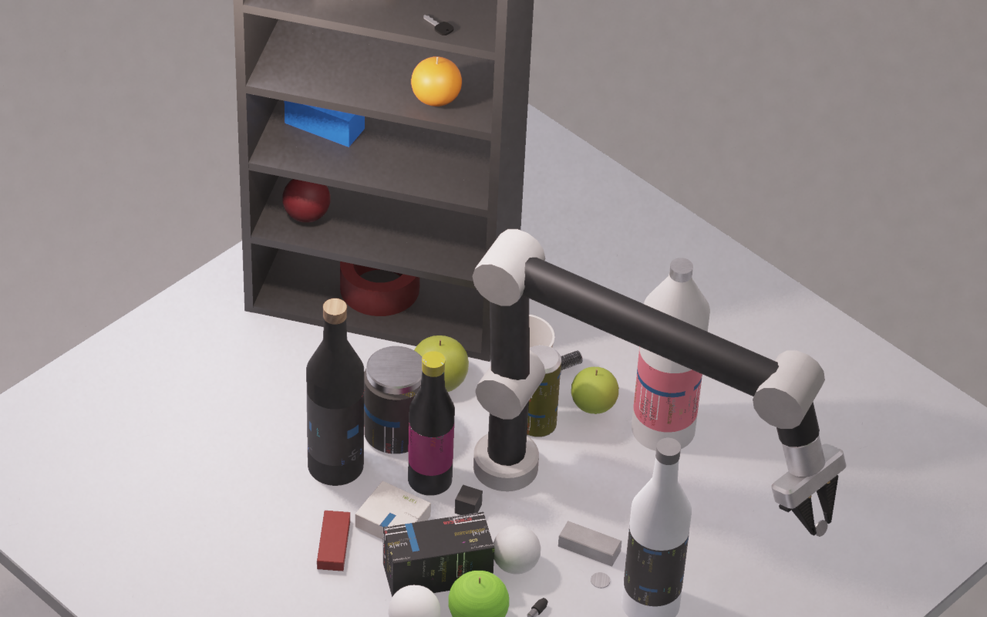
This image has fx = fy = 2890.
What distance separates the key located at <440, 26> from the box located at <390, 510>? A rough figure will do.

I get 0.6 meters.

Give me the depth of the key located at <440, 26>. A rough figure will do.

I'd estimate 3.7 meters.

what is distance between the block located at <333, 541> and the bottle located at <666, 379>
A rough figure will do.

It's about 0.5 meters.

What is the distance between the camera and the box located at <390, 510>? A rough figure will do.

About 3.8 meters.

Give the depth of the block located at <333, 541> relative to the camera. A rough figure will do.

About 3.8 meters from the camera.

